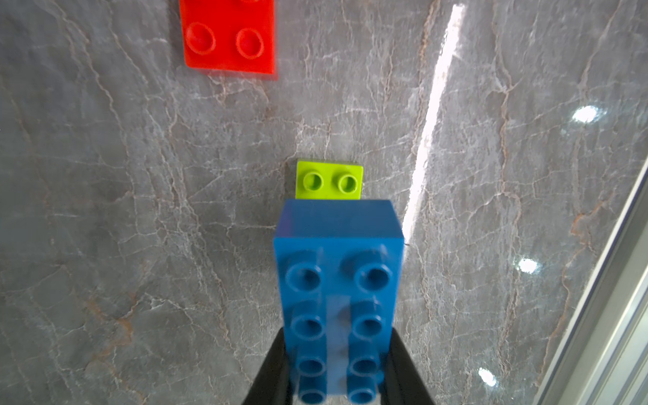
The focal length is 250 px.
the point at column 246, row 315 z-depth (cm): 14.2
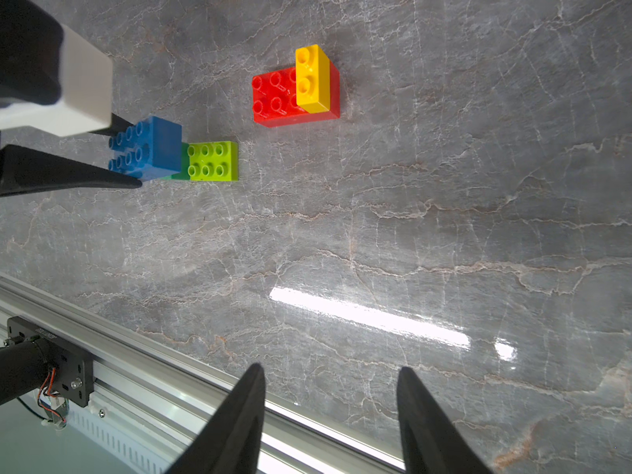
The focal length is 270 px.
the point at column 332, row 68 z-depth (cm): 18.2
